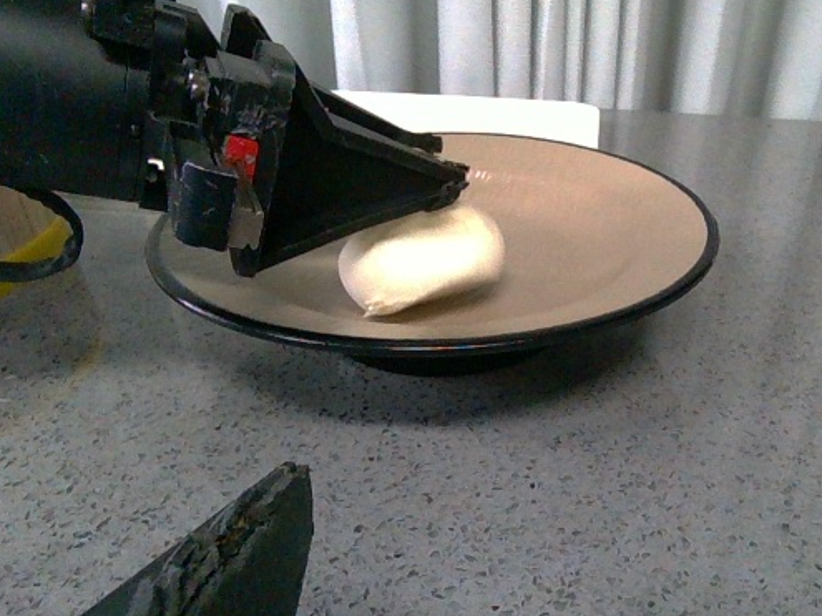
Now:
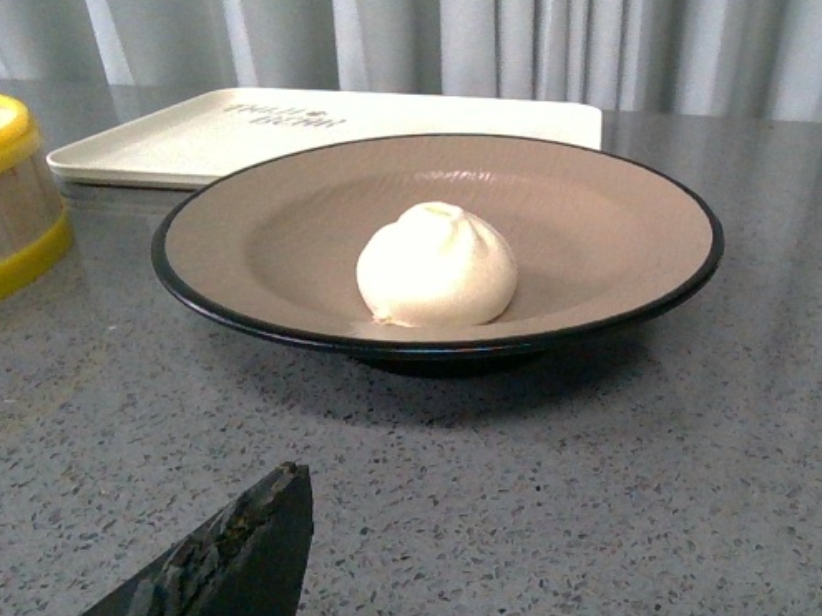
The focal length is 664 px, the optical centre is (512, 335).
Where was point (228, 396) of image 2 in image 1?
[223, 394]
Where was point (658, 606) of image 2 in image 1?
[651, 603]
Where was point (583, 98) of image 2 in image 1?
[581, 97]
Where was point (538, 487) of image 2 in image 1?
[533, 484]
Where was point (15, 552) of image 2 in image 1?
[9, 550]
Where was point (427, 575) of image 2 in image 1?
[421, 572]
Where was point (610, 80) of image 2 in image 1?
[608, 79]
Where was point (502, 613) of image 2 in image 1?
[495, 610]
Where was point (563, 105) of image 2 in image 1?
[561, 104]
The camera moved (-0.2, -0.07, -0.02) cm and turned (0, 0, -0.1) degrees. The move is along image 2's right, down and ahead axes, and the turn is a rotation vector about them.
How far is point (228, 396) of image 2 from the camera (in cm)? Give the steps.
Match in image 1: (223, 394)
Lens distortion: small
Corrected for the turn = (223, 394) rotated by (0, 0, 0.1) degrees = (223, 393)
Disparity in x = 223 - 228 = -5 px, too small to triangulate
Estimated depth ≈ 24.1 cm
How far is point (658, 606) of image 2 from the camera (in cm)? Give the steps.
Match in image 1: (651, 603)
Lens distortion: small
Corrected for the turn = (651, 603) rotated by (0, 0, 0.1) degrees = (651, 603)
Disparity in x = 651 - 658 = -7 px, too small to triangulate
Estimated depth ≈ 16.6 cm
